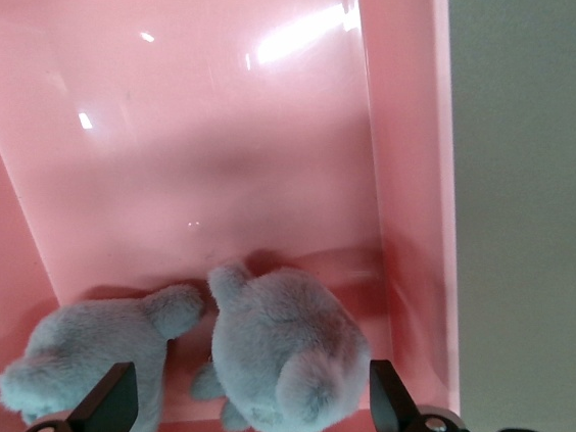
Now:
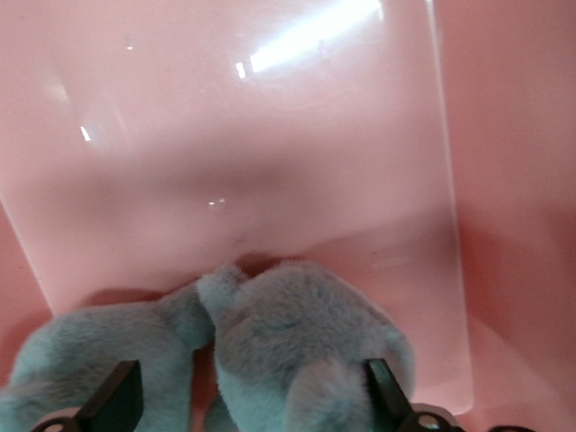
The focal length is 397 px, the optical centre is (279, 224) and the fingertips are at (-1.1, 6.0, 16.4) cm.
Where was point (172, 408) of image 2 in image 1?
[145, 383]
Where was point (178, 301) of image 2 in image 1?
[157, 301]
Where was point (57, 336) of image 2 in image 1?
[62, 322]
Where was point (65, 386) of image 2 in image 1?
[66, 361]
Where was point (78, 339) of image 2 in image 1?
[77, 326]
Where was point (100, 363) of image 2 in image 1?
[93, 345]
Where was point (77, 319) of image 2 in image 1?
[77, 310]
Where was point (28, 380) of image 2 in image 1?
[38, 354]
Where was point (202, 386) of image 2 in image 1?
[172, 368]
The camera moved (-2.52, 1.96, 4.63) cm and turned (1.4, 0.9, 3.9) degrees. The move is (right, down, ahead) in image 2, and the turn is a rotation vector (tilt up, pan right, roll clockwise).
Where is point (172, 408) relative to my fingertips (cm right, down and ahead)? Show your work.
Same point in image 1: (145, 383)
Lens distortion: small
With the camera's turn undone = (145, 383) rotated by (-1.4, -0.9, -3.9) degrees = (148, 404)
Parallax in x = 148 - 172 = -24 px
Pixels from centre = 148 - 279 = -131 px
Depth = (focal length × move right - pixels from centre × move ahead) / parallax = (397 × (-2.52) - (-131) × 4.63) / (-24) = (-1000.44 - (-606.53)) / (-24) = -393.91 / (-24) = 16.4 cm
Right of the camera = (x - centre x) × depth / focal length = (172 - 279) × 16.4 / 397 = -4.4 cm
Down from the camera = (y - centre y) × depth / focal length = (408 - 224) × 16.4 / 397 = 7.6 cm
From the fingertips = (right, down, depth) - fingertips = (-4.4, 7.6, 16.4) - (-1.1, 6.0, 16.4) = (-3.3, 1.6, 0.0) cm
Would the fingertips close on that exact spot? maybe
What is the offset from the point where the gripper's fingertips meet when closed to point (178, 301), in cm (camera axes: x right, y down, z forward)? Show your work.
Same point in image 1: (157, 301)
Lens distortion: small
With the camera's turn undone = (157, 301) rotated by (-1.4, -0.9, -3.9) degrees = (155, 320)
Parallax in x = 155 - 178 = -23 px
Pixels from centre = 155 - 279 = -124 px
Depth = (focal length × move right - pixels from centre × move ahead) / parallax = (397 × (-2.52) - (-124) × 4.63) / (-23) = (-1000.44 - (-574.12)) / (-23) = -426.32 / (-23) = 18.5 cm
Right of the camera = (x - centre x) × depth / focal length = (178 - 279) × 18.5 / 397 = -4.7 cm
Down from the camera = (y - centre y) × depth / focal length = (301 - 224) × 18.5 / 397 = 3.6 cm
From the fingertips = (right, down, depth) - fingertips = (-4.7, 3.6, 18.5) - (-1.1, 6.0, 16.4) = (-3.6, -2.4, 2.1) cm
Would the fingertips close on that exact spot? no
